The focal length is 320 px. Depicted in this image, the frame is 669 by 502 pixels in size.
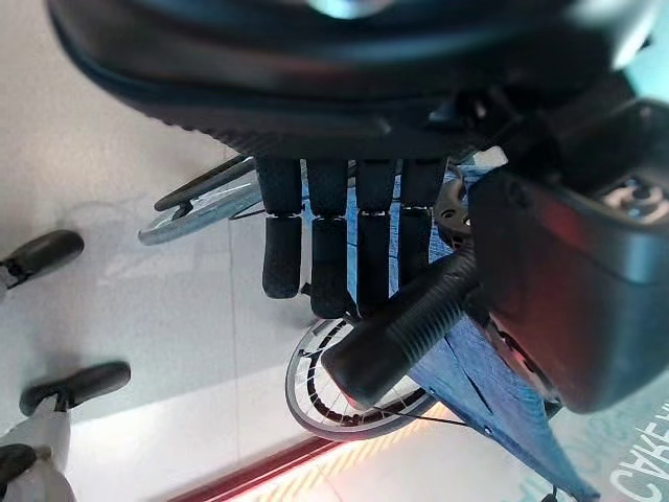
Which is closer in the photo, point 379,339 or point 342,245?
point 379,339

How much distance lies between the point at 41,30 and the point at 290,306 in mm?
762

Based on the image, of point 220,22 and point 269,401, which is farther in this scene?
point 269,401

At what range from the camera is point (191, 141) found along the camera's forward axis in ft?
2.335

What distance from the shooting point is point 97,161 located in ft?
2.057

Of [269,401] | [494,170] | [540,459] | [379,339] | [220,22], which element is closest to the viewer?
[220,22]

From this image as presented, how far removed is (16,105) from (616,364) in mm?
862

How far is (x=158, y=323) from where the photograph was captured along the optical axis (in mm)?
742

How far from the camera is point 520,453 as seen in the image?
0.431m

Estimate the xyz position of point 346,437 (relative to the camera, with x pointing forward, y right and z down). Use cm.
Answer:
(63.4, -0.7, 35.3)

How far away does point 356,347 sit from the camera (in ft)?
0.384

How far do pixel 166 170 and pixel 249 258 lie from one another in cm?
27.3

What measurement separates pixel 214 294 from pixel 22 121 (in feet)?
1.579

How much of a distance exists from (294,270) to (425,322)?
0.067 metres

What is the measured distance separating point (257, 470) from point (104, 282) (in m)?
0.678

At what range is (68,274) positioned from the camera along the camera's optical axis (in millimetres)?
631

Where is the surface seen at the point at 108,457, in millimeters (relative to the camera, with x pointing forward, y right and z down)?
(722, -556, 451)

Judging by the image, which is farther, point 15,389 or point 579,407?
point 15,389

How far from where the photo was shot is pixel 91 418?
0.692 m

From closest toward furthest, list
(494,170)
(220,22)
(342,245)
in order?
1. (220,22)
2. (494,170)
3. (342,245)

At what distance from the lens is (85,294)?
65.2 centimetres

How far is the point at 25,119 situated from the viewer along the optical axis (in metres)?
0.560

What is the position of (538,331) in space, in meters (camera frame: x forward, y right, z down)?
(0.070, 0.042, 0.015)
